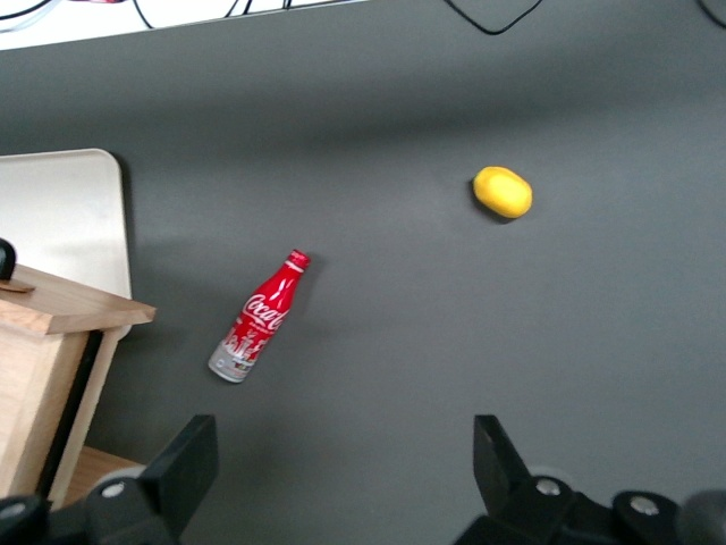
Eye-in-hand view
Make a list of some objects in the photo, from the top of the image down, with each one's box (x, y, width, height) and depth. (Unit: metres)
1. white tray: [0, 149, 130, 150]; 0.605 m
2. yellow lemon: [473, 166, 59, 53]; 0.556 m
3. red coca-cola bottle: [209, 250, 101, 133]; 0.561 m
4. wooden box: [0, 266, 155, 239]; 0.334 m

